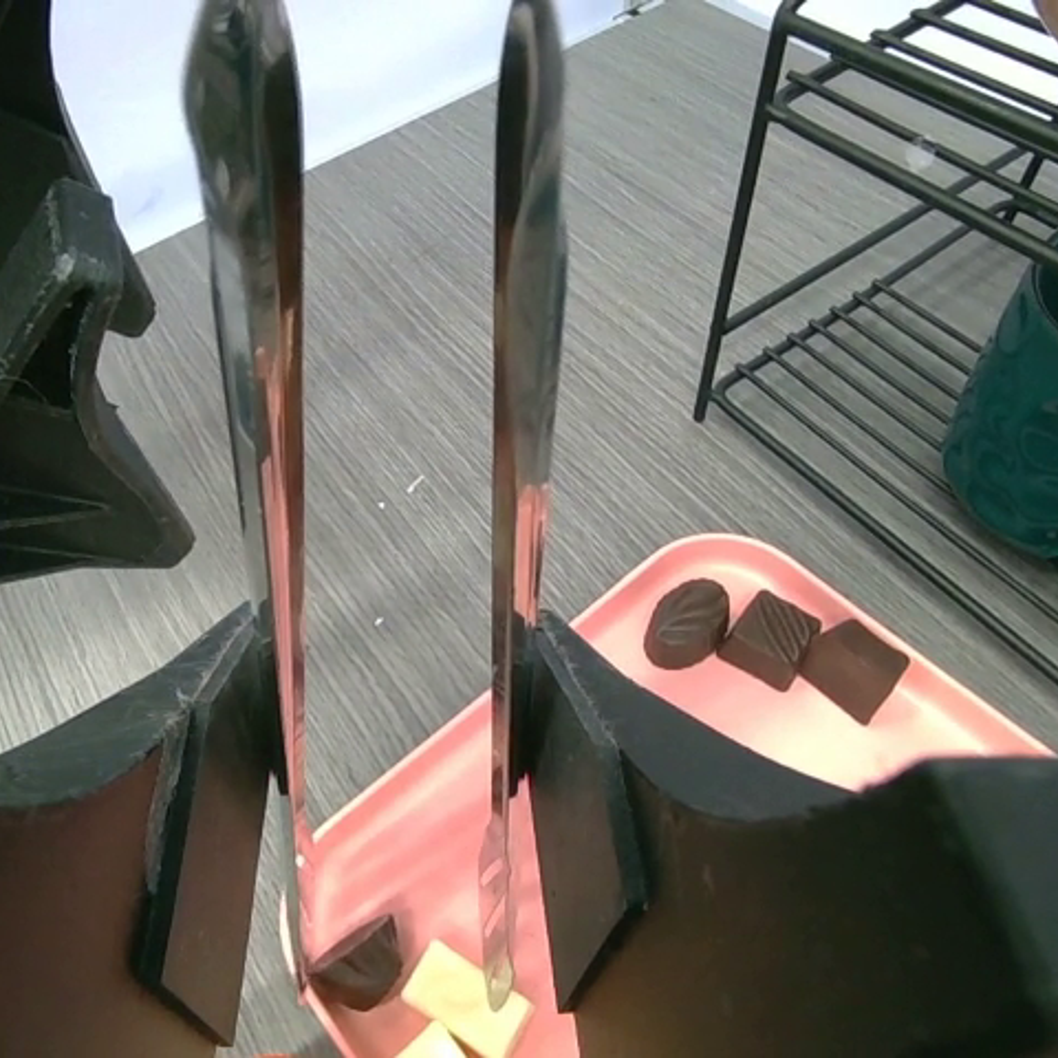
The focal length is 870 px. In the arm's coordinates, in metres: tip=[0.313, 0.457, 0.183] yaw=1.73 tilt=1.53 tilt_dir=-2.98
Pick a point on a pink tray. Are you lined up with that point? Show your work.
Pink tray: pixel (400, 849)
Going straight down, the gripper lands at: (469, 886)
Gap right in the image ~ -0.022 m
Gap up in the image ~ 0.013 m
Image right, in the arm's axes = (cos(yaw), sin(yaw)) = (cos(1.73), sin(1.73)) = (-0.159, 0.987)
Image up, in the arm's axes = (-sin(yaw), cos(yaw)) = (-0.987, -0.159)
Move = gap right * image right + gap up * image up = -0.022 * (-0.159, 0.987) + 0.013 * (-0.987, -0.159) = (-0.009, -0.024) m
New position = tip + move = (0.313, 0.457) + (-0.009, -0.024) = (0.304, 0.433) m
Length of the move = sqrt((-0.009)**2 + (-0.024)**2) = 0.026 m
Lined up (within 0.02 m)? 0.026 >= 0.02, so no
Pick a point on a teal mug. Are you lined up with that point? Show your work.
Teal mug: pixel (1032, 439)
Going straight down, the gripper lands at: (469, 886)
Gap right in the image ~ 0.186 m
Gap up in the image ~ 0.111 m
Image right, in the arm's axes = (cos(yaw), sin(yaw)) = (cos(1.73), sin(1.73)) = (-0.159, 0.987)
Image up, in the arm's axes = (-sin(yaw), cos(yaw)) = (-0.987, -0.159)
Move = gap right * image right + gap up * image up = 0.186 * (-0.159, 0.987) + 0.111 * (-0.987, -0.159) = (-0.139, 0.166) m
New position = tip + move = (0.313, 0.457) + (-0.139, 0.166) = (0.174, 0.623) m
Length of the move = sqrt((-0.139)**2 + 0.166**2) = 0.217 m
Lined up (within 0.02 m)? 0.217 >= 0.02, so no
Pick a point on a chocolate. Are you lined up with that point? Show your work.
Chocolate: pixel (688, 622)
Going straight down, the gripper lands at: (469, 886)
Gap right in the image ~ 0.080 m
Gap up in the image ~ 0.081 m
Image right, in the arm's axes = (cos(yaw), sin(yaw)) = (cos(1.73), sin(1.73)) = (-0.159, 0.987)
Image up, in the arm's axes = (-sin(yaw), cos(yaw)) = (-0.987, -0.159)
Move = gap right * image right + gap up * image up = 0.080 * (-0.159, 0.987) + 0.081 * (-0.987, -0.159) = (-0.093, 0.066) m
New position = tip + move = (0.313, 0.457) + (-0.093, 0.066) = (0.220, 0.523) m
Length of the move = sqrt((-0.093)**2 + 0.066**2) = 0.114 m
Lined up (within 0.02 m)? 0.114 >= 0.02, so no
